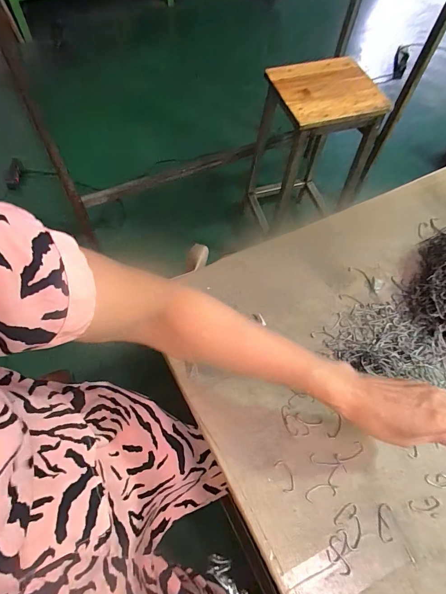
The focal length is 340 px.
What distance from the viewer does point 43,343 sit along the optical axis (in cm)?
22.1

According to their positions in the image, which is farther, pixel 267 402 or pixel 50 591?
pixel 267 402

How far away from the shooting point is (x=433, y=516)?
367mm

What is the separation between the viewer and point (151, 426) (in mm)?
493

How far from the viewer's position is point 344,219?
57.7 centimetres

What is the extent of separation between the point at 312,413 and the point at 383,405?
0.371 ft

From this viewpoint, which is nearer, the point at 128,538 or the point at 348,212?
the point at 128,538

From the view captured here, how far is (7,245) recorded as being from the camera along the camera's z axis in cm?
17.2

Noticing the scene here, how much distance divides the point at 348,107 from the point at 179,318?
1.027 metres

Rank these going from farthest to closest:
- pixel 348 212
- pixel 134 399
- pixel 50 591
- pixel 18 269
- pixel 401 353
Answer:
pixel 348 212, pixel 134 399, pixel 401 353, pixel 50 591, pixel 18 269

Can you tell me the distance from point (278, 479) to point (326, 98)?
1100 mm

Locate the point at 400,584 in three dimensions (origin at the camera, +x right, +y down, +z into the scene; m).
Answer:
(0.176, 0.286, 0.332)

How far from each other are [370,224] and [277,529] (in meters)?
0.463

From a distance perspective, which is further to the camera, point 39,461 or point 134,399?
point 134,399

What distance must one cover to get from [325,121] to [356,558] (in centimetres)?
103.7

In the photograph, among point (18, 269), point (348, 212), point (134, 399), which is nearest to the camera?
point (18, 269)

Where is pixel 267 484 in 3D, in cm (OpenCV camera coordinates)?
(4.9, 20.9, 37.3)

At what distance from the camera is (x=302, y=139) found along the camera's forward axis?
1.044 meters

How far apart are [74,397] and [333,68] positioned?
1279mm

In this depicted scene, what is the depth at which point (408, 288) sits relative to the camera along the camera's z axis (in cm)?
51.8

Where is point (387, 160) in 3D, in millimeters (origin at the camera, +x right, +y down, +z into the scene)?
(967, -800, 2127)

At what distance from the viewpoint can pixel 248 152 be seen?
1.349m

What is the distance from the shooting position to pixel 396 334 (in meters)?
0.472
